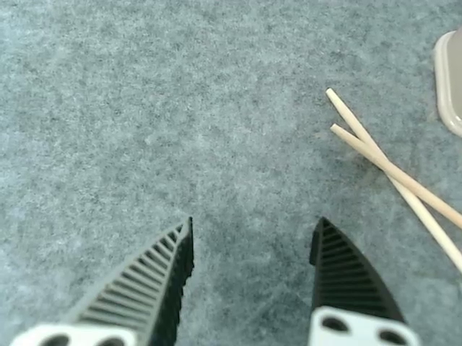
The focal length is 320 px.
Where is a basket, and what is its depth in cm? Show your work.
Location: (450, 86)
Edges: (447, 32), (447, 127)
Span in pixels = 127 - 32 = 95 px
Real span ≈ 5.0 cm
Depth = focal length * real span / span in pixels = 320 * 5.0 / 95 = 16.8 cm
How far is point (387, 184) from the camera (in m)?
0.157
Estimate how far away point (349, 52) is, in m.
0.170
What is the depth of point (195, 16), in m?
0.173
